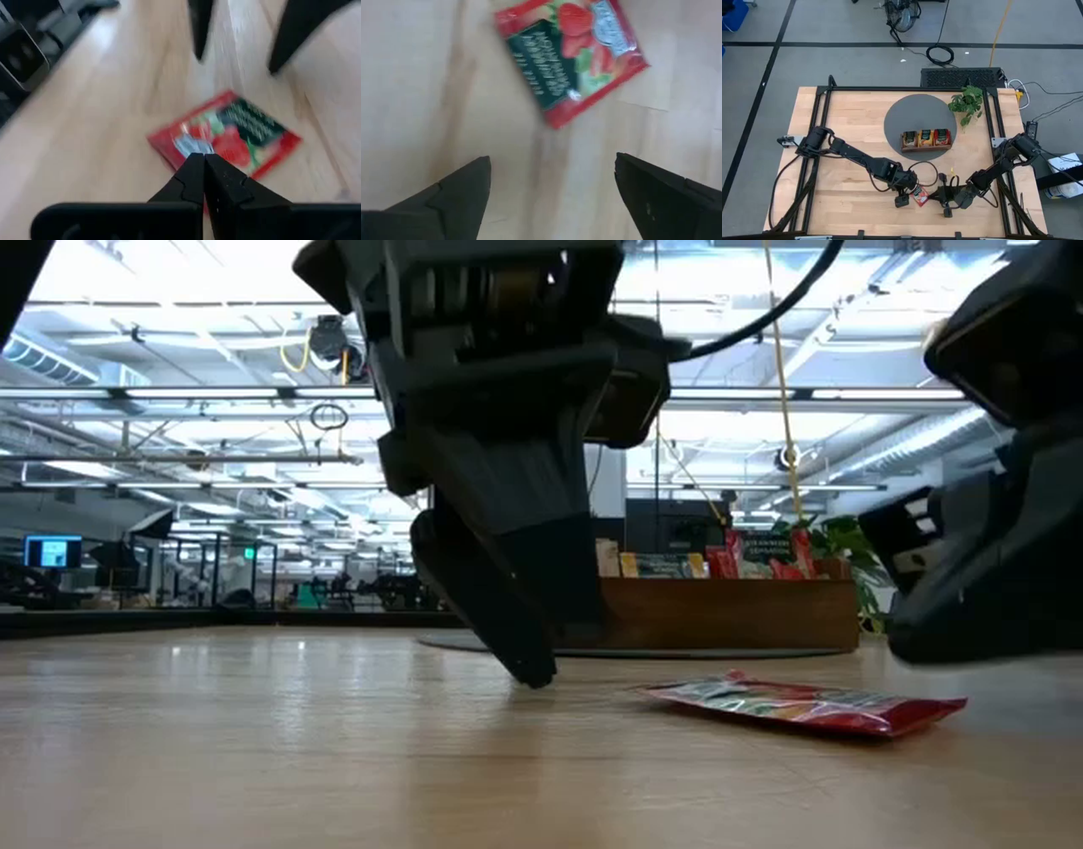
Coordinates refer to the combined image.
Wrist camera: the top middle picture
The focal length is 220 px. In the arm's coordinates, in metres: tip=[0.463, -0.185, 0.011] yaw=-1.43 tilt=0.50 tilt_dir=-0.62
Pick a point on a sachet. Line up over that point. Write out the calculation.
Sachet: at (569, 56)
Spot straight below the gripper: (543, 157)
Offset right in the picture: about 0.014 m
Offset up in the picture: about 0.057 m
Picture right, in the arm's axes = (cos(yaw), sin(yaw)) = (cos(-1.43), sin(-1.43)) = (0.140, -0.990)
Picture up, in the arm's axes = (-sin(yaw), cos(yaw)) = (0.990, 0.140)
Move = offset right * picture right + offset up * picture up = 0.014 * (0.140, -0.990) + 0.057 * (0.990, 0.140) = (0.058, -0.006) m
Target = tip + move = (0.463, -0.185) + (0.058, -0.006) = (0.521, -0.191) m
Length of the move = sqrt(0.058^2 + (-0.006)^2) = 0.058 m
Lined up before moving (within 0.02 m)? 0.058 >= 0.02, so no
